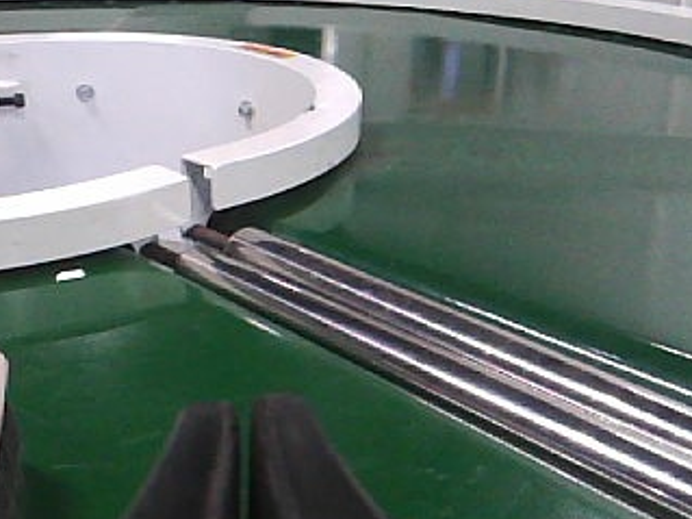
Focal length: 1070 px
Who is nearer to the camera, pixel (x=599, y=7) or pixel (x=35, y=350)?
=> Pixel (x=35, y=350)
Who is nearer to the camera, pixel (x=207, y=335) or pixel (x=3, y=148)?
=> Pixel (x=207, y=335)
Who is nearer to the camera, pixel (x=523, y=318) or pixel (x=478, y=131)?
=> Pixel (x=523, y=318)
Pixel (x=35, y=350) from pixel (x=599, y=7), distance?
=> Roughly 1035 millimetres
I'd like the distance from the camera to pixel (x=387, y=29).
=> Roughly 1409 millimetres
